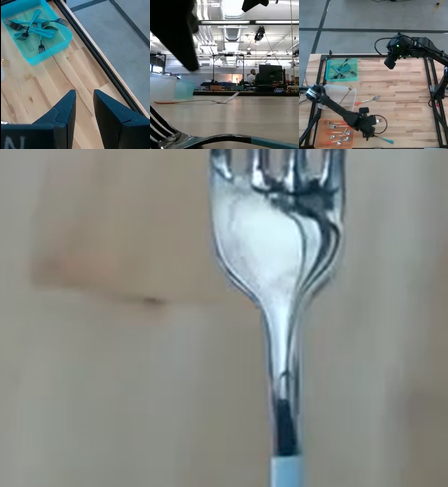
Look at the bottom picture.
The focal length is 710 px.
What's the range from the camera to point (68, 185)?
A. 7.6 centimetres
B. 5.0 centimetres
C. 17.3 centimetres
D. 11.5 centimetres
C
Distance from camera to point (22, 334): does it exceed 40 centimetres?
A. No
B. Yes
A
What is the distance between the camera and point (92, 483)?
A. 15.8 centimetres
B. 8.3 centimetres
A
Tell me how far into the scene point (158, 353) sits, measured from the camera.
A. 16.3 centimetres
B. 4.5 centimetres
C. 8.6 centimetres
A
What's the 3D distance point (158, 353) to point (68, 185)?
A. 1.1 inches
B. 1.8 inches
B
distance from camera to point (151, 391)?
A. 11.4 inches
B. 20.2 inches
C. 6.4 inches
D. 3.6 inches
C
